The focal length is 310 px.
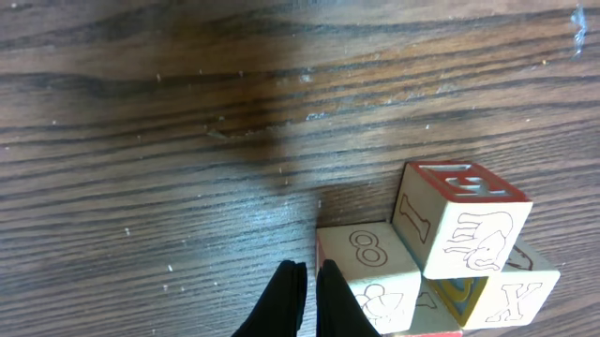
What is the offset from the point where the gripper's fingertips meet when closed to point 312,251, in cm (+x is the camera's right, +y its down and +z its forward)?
(0.6, 0.1, 3.3)

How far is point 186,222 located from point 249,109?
0.05m

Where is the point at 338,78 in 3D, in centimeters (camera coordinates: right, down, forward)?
(1.2, -2.9, 9.8)

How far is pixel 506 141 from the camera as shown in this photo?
11.9 cm

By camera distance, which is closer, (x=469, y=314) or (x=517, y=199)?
(x=517, y=199)

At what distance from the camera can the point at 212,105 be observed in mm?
96

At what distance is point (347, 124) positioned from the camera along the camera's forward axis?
0.347 feet

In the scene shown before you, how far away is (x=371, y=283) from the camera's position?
97 millimetres

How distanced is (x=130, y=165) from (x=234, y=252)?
0.05 metres

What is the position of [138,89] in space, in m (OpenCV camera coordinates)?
(-0.049, -0.024, 0.091)

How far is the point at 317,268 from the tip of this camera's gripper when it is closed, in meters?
0.03

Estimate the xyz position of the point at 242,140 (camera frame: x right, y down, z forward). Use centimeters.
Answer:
(-2.0, -1.0, 10.3)

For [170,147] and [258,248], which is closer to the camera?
[170,147]

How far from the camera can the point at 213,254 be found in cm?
12.2

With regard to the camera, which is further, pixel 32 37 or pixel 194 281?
pixel 194 281

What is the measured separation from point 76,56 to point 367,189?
0.10 m

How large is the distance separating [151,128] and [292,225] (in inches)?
2.42

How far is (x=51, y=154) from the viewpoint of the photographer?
95 millimetres

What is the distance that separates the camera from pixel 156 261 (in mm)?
119

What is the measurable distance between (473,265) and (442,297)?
36mm

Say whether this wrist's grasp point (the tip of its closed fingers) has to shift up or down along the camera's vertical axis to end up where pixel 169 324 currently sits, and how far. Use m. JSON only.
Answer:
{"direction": "down", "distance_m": 0.036}

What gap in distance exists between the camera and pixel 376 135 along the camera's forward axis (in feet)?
0.36

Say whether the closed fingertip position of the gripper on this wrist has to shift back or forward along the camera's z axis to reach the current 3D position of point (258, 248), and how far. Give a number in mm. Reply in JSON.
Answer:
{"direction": "forward", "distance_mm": 29}

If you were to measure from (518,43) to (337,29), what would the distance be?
0.06m

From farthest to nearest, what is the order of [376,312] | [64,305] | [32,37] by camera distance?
1. [64,305]
2. [376,312]
3. [32,37]

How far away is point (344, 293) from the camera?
71mm

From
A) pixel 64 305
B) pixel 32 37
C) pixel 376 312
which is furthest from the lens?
pixel 64 305
